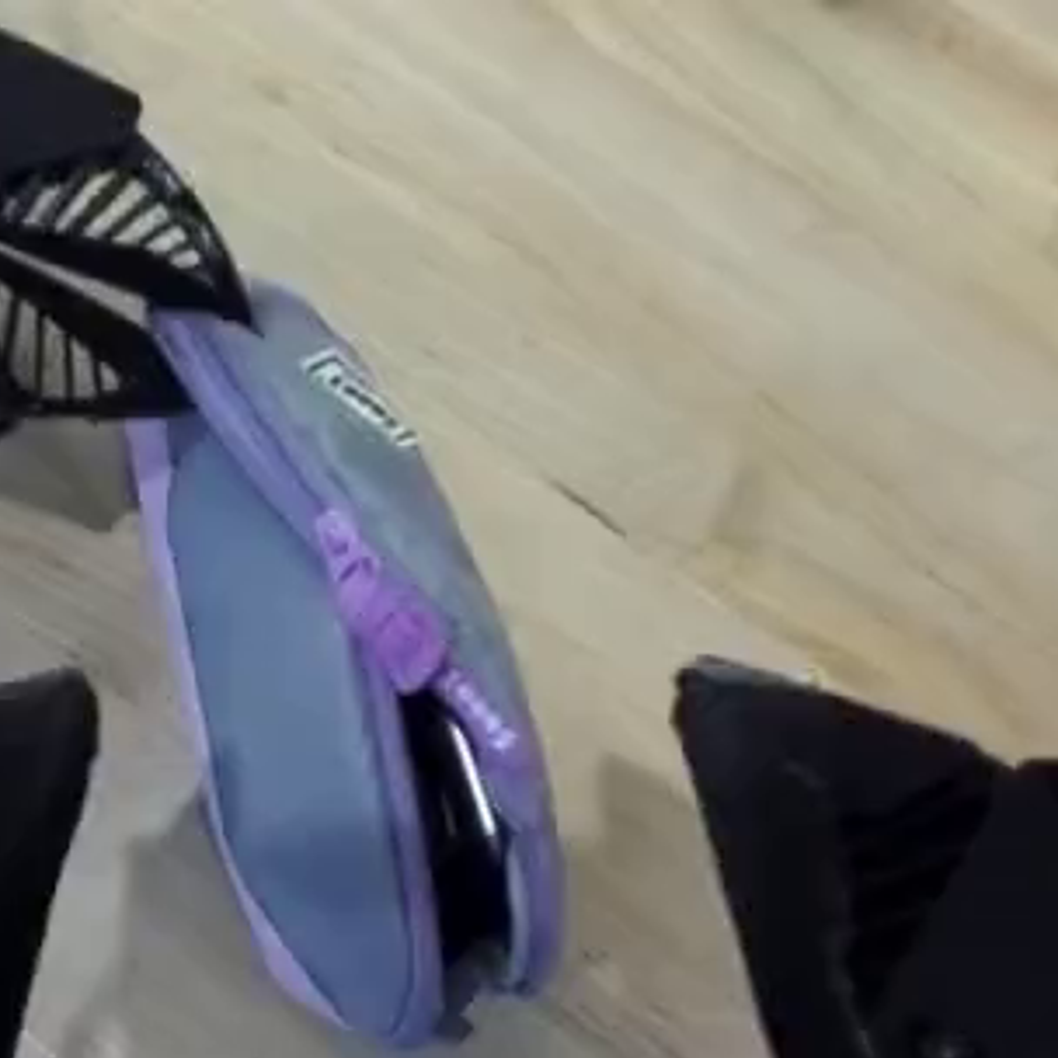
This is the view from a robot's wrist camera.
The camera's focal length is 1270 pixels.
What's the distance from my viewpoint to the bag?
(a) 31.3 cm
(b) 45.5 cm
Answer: a
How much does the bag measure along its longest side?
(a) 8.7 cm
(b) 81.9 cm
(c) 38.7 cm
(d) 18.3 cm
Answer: d
